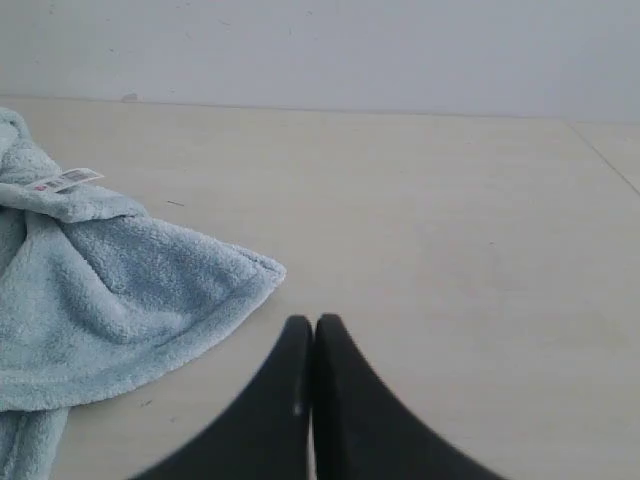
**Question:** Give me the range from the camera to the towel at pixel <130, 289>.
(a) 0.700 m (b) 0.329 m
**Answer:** (b)

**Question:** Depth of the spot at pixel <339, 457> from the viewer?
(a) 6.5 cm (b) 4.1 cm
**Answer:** (a)

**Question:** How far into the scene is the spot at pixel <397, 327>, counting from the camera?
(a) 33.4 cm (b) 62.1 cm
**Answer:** (a)

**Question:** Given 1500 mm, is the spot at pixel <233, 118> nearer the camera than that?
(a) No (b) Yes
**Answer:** (b)

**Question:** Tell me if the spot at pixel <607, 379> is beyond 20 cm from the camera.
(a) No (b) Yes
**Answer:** (b)

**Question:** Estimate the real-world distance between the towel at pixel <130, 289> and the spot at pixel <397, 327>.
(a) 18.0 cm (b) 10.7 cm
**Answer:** (a)

